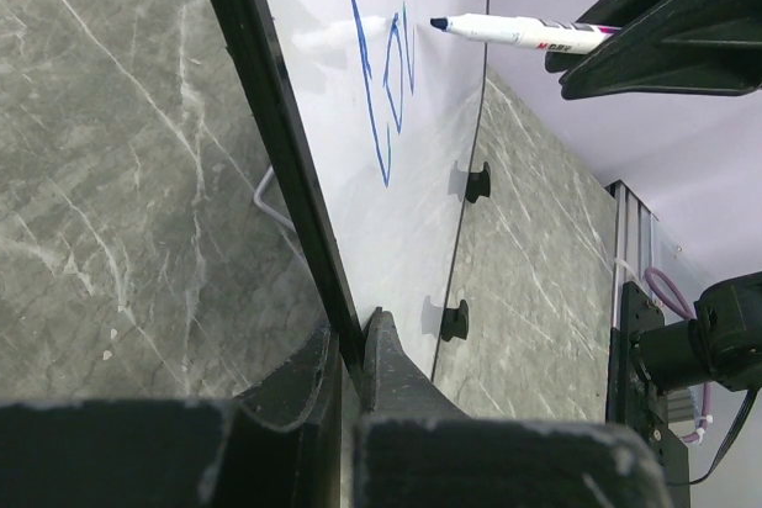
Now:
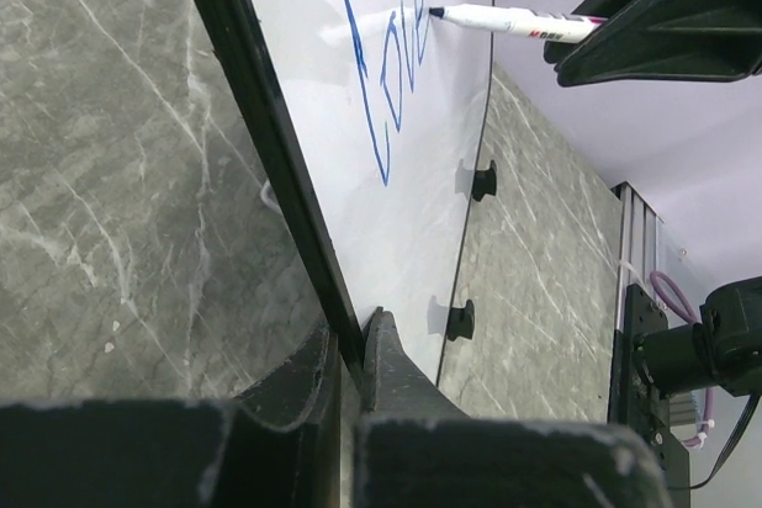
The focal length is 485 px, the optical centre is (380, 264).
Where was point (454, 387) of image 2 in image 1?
[451, 388]
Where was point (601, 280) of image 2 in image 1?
[596, 279]
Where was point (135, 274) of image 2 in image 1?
[131, 282]
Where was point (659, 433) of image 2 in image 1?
[657, 429]
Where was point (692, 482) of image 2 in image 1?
[691, 478]
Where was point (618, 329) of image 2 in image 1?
[614, 327]
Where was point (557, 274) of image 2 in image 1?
[553, 273]
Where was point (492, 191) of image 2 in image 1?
[486, 193]
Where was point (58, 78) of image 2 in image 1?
[52, 89]
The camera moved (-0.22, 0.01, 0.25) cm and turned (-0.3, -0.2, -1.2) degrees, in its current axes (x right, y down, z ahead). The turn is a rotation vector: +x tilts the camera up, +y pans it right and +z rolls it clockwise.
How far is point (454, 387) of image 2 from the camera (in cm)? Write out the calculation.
Same point in image 1: (451, 388)
Lens distortion: small
With the camera's turn undone = (451, 388) rotated by (0.3, 0.2, 1.2) degrees = (450, 387)
Parallax in x = 450 − 454 = -4 px, too small to triangulate
Estimated depth ≈ 33.9 cm
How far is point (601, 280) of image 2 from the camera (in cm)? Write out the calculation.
Same point in image 1: (596, 279)
Lens distortion: small
With the camera's turn undone = (596, 279) rotated by (0.3, 0.2, 1.2) degrees = (598, 281)
Parallax in x = 598 − 601 = -3 px, too small to triangulate
Estimated depth ≈ 52.9 cm
